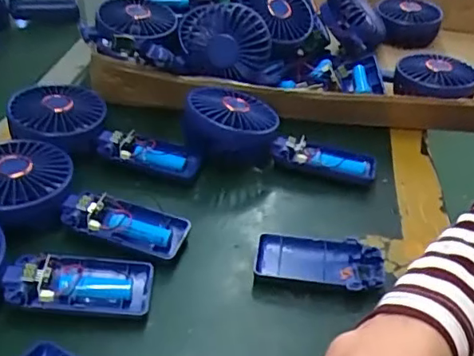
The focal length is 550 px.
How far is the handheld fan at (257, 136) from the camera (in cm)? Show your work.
Endpoints: (182, 121), (374, 158)
True size ≈ 18.3 cm
Size in pixels = √((374 - 182)² + (158 - 121)²) = 196 px
Depth = focal length × true size / size in pixels = 550 × 18.3 / 196 = 51.4 cm
